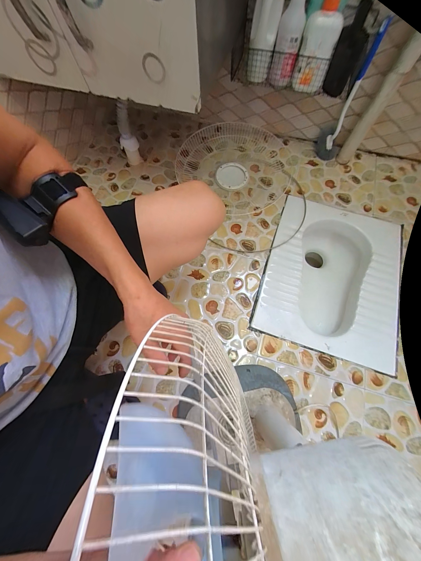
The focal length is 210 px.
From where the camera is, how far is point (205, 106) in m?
0.896

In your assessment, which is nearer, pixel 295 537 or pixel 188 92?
pixel 295 537

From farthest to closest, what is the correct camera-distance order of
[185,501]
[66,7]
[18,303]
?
[66,7] → [18,303] → [185,501]

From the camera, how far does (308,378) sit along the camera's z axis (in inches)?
23.26

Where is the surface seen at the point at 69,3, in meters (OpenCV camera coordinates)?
(-0.255, -0.503, 0.388)

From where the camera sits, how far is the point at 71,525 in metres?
0.258

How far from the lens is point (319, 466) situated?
7.36 inches

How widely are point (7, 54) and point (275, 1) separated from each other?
0.642 m

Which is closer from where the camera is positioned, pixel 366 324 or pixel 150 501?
pixel 150 501

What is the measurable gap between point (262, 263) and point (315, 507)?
0.604m

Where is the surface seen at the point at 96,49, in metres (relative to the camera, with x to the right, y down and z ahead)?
(-0.234, -0.472, 0.436)

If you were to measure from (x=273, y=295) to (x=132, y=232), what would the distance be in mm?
466

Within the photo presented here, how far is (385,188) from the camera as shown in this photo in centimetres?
80.1

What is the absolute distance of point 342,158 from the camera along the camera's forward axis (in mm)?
844

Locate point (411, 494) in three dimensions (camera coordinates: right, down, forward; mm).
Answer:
(151, 160, 160)

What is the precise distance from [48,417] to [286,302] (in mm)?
614

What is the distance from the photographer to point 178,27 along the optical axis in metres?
0.378

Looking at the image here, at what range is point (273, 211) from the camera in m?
0.774

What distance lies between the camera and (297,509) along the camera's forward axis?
0.543 feet

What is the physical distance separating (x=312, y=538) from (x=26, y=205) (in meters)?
0.410

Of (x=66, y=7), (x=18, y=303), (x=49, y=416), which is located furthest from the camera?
(x=66, y=7)

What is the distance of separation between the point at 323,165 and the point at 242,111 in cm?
39.2

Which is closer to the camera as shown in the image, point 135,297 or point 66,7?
point 135,297
